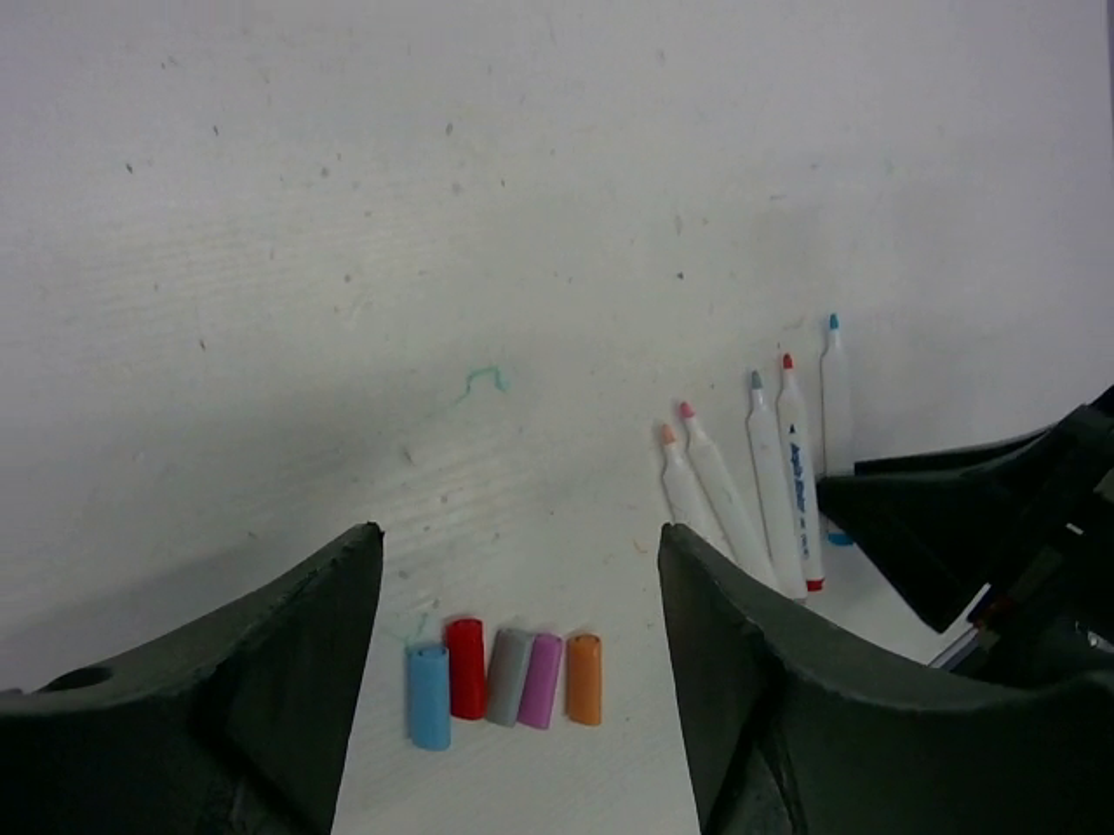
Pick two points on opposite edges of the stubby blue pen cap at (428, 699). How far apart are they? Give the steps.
True size ≈ 3.4 cm
Opposite edges: (427, 644), (430, 750)
Size in pixels = √((430 − 427)² + (750 − 644)²) = 106 px
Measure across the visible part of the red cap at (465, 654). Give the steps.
True size ≈ 3.3 cm
Opposite edges: (463, 618), (470, 719)
Size in pixels = √((470 − 463)² + (719 − 618)²) = 101 px
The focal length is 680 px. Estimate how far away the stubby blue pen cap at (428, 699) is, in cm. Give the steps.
Distance from the camera = focal length × true size ÷ size in pixels = 680 × 3.4 ÷ 106 = 21.8 cm
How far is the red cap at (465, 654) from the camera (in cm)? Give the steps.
Distance from the camera = focal length × true size ÷ size in pixels = 680 × 3.3 ÷ 101 = 22.2 cm
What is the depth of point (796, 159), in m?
0.310
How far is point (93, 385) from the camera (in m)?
0.168
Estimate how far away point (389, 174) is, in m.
0.207
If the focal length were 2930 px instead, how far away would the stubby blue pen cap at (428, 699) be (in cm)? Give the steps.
Distance from the camera = focal length × true size ÷ size in pixels = 2930 × 3.4 ÷ 106 = 94.0 cm
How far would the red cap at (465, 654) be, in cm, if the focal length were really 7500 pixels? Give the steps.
Distance from the camera = focal length × true size ÷ size in pixels = 7500 × 3.3 ÷ 101 = 245.0 cm
